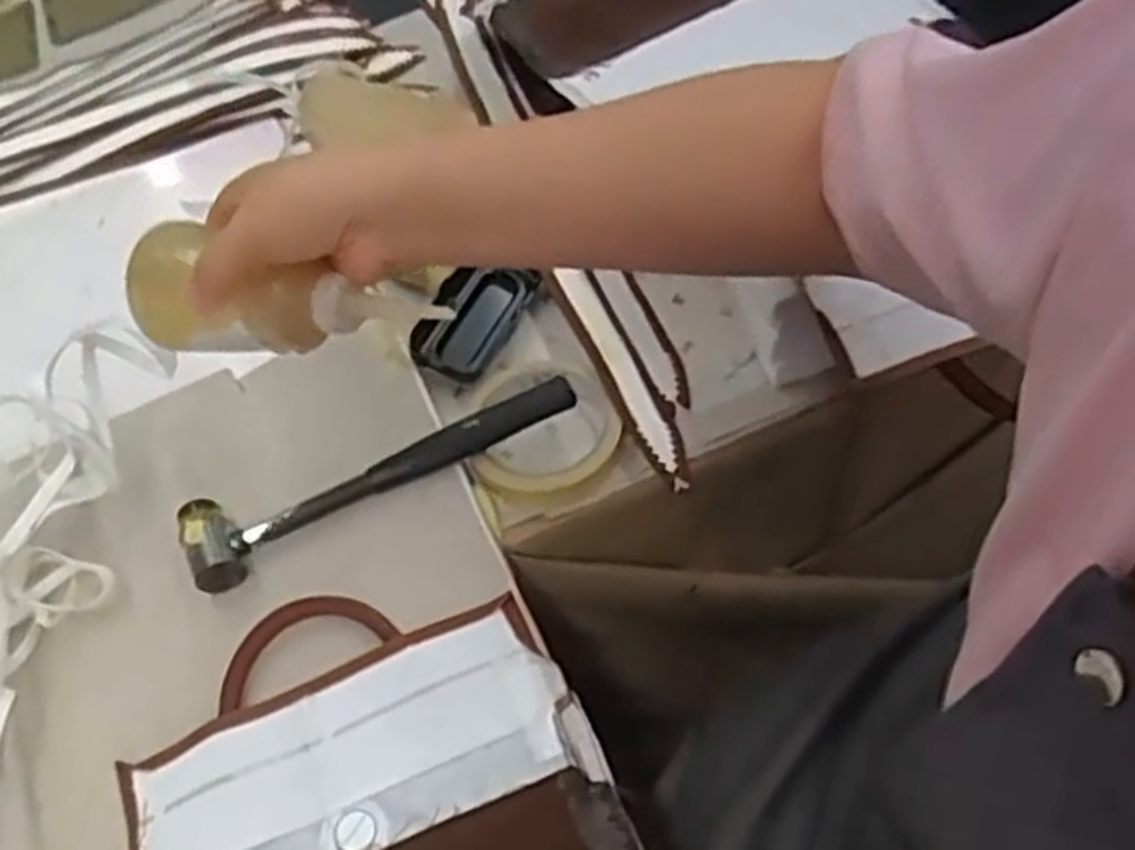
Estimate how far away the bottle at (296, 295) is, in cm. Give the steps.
Edge pixels: (138, 240), (416, 325)
Physical size ~ 14.6 cm
Size in the image = sqrt((416 - 138)**2 + (325 - 240)**2) = 291 px
Focal length ~ 990 px
Distance from the camera = focal length * physical size / size in the image = 990 * 14.6 / 291 = 49.7 cm
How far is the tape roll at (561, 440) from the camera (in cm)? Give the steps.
Edge pixels: (471, 465), (611, 464)
Physical size ~ 8.5 cm
Size in the image = sqrt((611 - 471)**2 + (465 - 464)**2) = 140 px
Distance from the camera = focal length * physical size / size in the image = 990 * 8.5 / 140 = 60.1 cm
